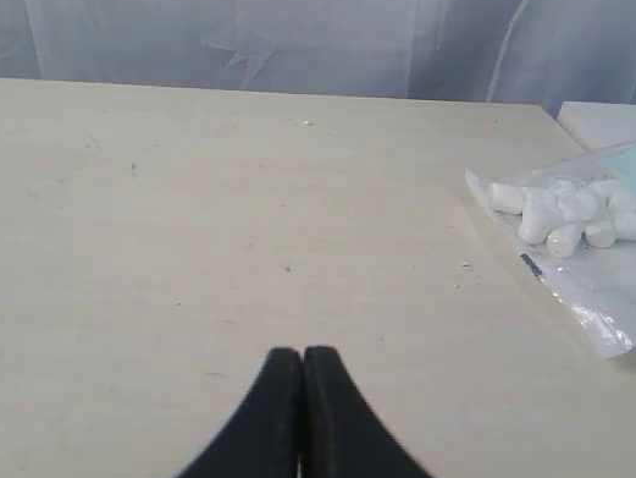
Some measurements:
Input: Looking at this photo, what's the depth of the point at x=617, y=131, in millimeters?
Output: Around 649 mm
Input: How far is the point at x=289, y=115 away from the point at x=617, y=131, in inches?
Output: Around 13.7 in
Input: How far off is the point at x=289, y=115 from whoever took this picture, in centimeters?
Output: Around 63.3 cm
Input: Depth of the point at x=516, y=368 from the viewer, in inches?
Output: Around 14.4 in
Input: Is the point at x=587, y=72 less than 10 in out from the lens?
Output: Nope
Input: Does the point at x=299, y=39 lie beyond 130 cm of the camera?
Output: Nope
